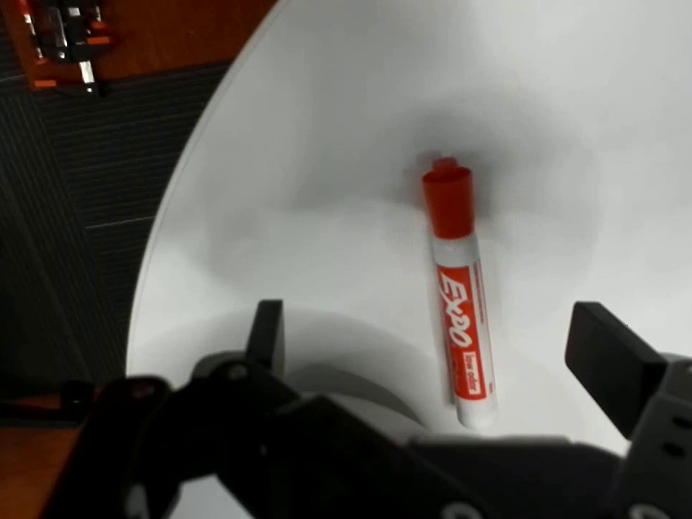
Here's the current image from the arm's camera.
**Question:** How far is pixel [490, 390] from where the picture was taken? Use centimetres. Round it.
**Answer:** I'd say 24cm.

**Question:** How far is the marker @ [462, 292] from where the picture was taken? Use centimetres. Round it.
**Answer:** I'd say 21cm.

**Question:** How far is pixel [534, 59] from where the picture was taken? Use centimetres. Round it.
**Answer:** I'd say 18cm.

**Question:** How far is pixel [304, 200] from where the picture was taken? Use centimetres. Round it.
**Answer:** I'd say 19cm.

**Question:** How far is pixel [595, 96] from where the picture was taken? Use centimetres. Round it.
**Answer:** I'd say 19cm.

